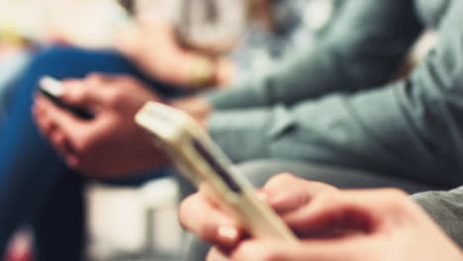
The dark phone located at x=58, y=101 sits 0.718m from the camera.
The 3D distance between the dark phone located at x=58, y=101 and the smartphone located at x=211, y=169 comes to 0.397m.
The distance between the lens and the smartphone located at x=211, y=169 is 0.359m.
